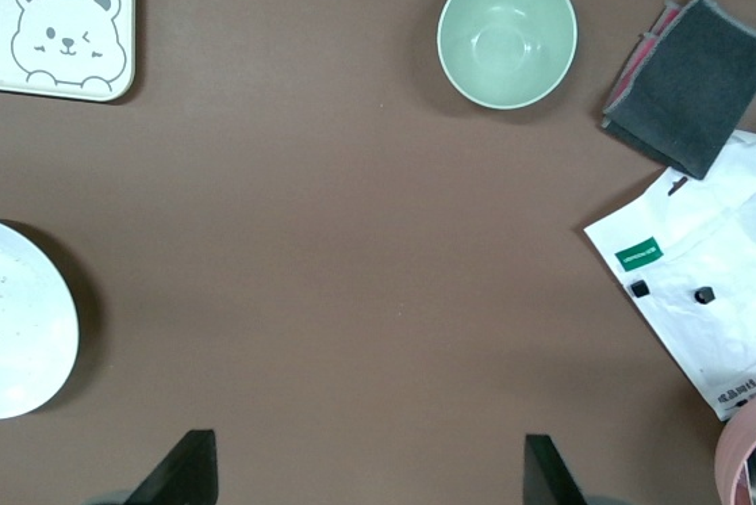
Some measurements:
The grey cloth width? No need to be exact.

about 12 centimetres

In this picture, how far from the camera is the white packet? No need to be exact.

about 54 centimetres

